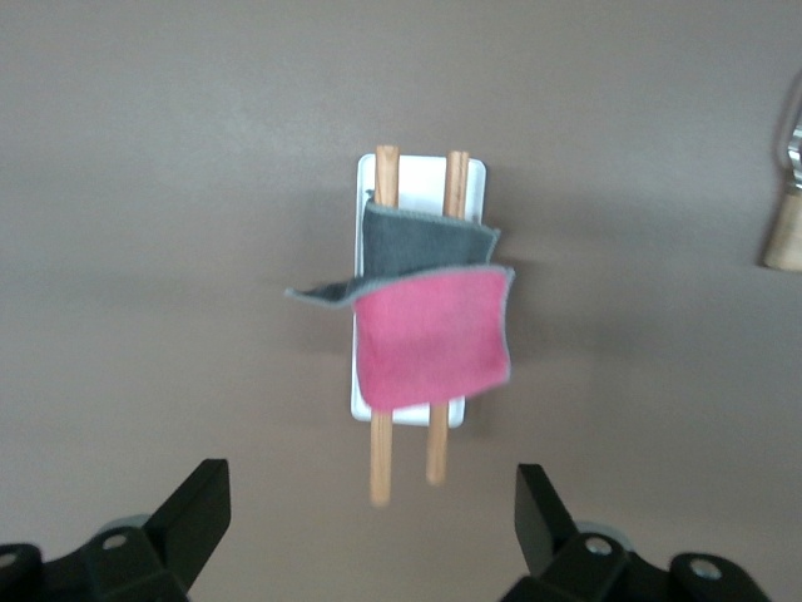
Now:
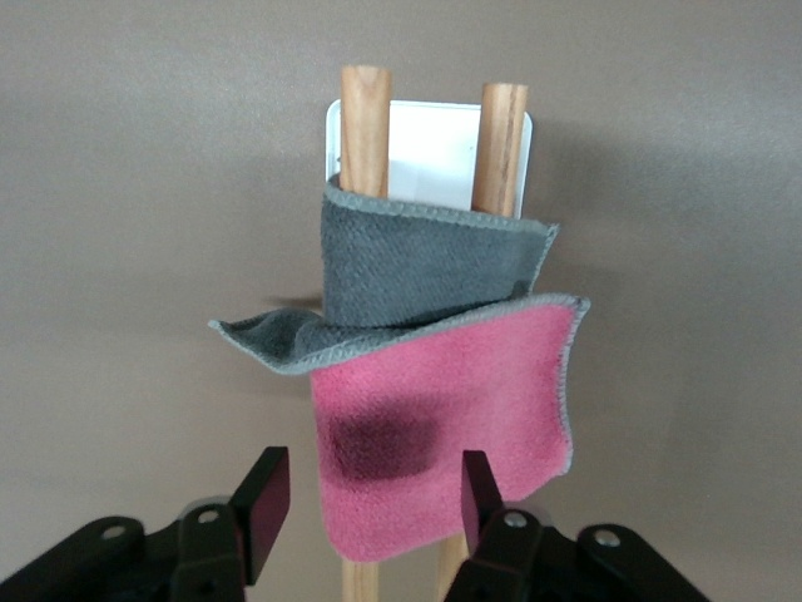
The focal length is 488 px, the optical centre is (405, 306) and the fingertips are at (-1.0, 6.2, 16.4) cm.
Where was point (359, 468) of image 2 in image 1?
[383, 351]
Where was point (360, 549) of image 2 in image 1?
[383, 403]
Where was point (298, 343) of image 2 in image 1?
[349, 286]
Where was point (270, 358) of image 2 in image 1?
[330, 300]
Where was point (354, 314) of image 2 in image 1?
[381, 266]
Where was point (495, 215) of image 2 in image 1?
[454, 218]
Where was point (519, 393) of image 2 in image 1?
[474, 323]
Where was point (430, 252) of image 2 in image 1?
[419, 235]
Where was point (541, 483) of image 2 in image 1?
[490, 383]
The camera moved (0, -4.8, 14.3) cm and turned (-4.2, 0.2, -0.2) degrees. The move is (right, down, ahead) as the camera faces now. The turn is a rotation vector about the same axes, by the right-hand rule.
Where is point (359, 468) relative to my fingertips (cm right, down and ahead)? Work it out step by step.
In image 1: (383, 351)
Lens distortion: small
With the camera's turn undone = (383, 351) rotated by (4.2, -0.2, 0.2) degrees = (381, 315)
Parallax in y = 315 - 468 = -153 px
Pixels from centre = 315 - 306 = 9 px
Depth = (focal length · move down - pixels from centre · move ahead) / parallax = (488 · (-4.8) - 9 · 14.3) / (-153) = (-2342.4 - 128.7) / (-153) = -2471.1 / (-153) = 16.2 cm
Right of the camera = (x - centre x) · depth / focal length = (359 - 405) · 16.2 / 488 = -1.5 cm
Down from the camera = (y - centre y) · depth / focal length = (468 - 306) · 16.2 / 488 = 5.4 cm
Offset = (right, down, depth) - fingertips = (-1.5, 5.4, 16.2) - (-1.0, 6.2, 16.4) = (-0.5, -0.8, -0.2) cm
Between the fingers? yes
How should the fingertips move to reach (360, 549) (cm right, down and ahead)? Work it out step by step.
In image 1: (383, 403)
Lens distortion: small
With the camera's turn undone = (383, 403) rotated by (4.2, -0.2, 0.2) degrees = (381, 366)
Parallax in y = 366 - 549 = -183 px
Pixels from centre = 366 - 306 = 60 px
Depth = (focal length · move down - pixels from centre · move ahead) / parallax = (488 · (-4.8) - 60 · 14.3) / (-183) = (-2342.4 - 858) / (-183) = -3200.4 / (-183) = 17.5 cm
Right of the camera = (x - centre x) · depth / focal length = (360 - 405) · 17.5 / 488 = -1.6 cm
Down from the camera = (y - centre y) · depth / focal length = (549 - 306) · 17.5 / 488 = 8.7 cm
Offset = (right, down, depth) - fingertips = (-1.6, 8.7, 17.5) - (-1.0, 6.2, 16.4) = (-0.6, 2.5, 1.1) cm
Between the fingers? no
